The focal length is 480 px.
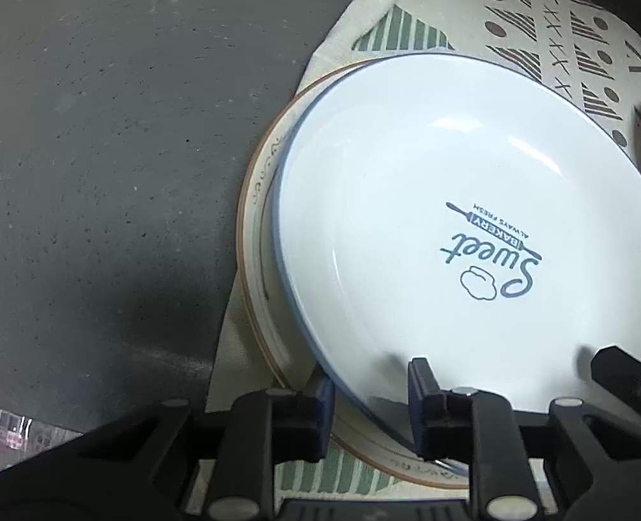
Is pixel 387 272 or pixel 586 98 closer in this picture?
pixel 387 272

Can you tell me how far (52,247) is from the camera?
0.183 m

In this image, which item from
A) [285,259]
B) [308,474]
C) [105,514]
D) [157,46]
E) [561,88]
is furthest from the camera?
[561,88]

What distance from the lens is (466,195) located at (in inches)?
8.12

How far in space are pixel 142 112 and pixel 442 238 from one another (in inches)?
5.98

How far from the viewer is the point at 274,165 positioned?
174 mm

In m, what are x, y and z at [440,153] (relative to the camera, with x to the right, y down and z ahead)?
(0.054, -0.049, 0.209)

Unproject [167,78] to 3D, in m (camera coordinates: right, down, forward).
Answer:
(-0.078, -0.090, 0.218)

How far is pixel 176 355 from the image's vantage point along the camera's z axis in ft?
0.611

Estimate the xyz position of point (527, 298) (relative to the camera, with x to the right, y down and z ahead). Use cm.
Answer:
(9.1, 1.7, 19.6)

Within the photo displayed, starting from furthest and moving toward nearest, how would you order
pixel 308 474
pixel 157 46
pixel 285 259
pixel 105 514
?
pixel 157 46 > pixel 308 474 > pixel 285 259 > pixel 105 514

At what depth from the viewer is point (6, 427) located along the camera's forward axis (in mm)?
158

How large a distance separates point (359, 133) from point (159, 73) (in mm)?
110

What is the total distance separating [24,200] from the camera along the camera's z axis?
0.184m

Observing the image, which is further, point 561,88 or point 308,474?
point 561,88

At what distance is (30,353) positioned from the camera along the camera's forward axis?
16.9 centimetres

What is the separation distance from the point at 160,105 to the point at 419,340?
0.161 meters

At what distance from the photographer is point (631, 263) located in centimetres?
19.9

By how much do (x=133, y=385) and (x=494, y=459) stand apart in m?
0.151

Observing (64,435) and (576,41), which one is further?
(576,41)

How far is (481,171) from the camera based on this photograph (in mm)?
212

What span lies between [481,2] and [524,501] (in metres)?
0.343

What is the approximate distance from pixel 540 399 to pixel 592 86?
10.54 inches
